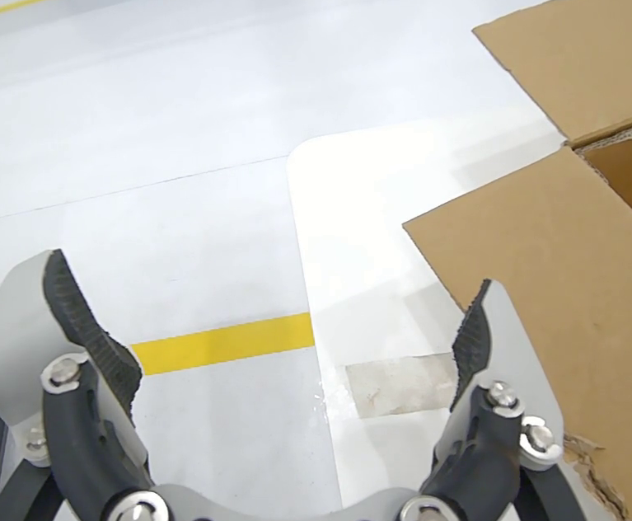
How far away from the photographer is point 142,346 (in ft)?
3.468

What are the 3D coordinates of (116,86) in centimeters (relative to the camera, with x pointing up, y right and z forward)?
(78.3, -88.9, 167.9)

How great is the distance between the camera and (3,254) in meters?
1.237

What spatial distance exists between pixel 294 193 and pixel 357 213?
7.6 cm

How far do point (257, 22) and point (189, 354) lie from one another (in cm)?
161.3

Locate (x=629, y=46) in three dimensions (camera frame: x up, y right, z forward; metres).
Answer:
(0.159, 0.233, 0.299)

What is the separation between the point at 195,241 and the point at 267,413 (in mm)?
574

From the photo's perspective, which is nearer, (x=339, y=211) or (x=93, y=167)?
(x=339, y=211)

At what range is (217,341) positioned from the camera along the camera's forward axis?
1057mm

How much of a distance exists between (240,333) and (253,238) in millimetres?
309

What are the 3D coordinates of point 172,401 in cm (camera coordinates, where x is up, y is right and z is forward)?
(-36.3, -36.9, 97.9)

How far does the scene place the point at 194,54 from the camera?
1.754m

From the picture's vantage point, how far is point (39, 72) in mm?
1782

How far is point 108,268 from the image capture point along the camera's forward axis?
1.187 m

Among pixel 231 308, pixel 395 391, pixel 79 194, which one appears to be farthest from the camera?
pixel 79 194

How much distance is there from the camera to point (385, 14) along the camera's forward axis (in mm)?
1818

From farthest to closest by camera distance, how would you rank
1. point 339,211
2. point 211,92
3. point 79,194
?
point 211,92
point 79,194
point 339,211

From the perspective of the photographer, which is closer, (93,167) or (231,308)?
(231,308)

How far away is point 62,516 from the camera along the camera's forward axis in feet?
2.817

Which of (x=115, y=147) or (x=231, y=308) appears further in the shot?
(x=115, y=147)

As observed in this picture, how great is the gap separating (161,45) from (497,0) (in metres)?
1.572

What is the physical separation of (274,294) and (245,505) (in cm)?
52.7

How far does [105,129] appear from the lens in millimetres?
1533
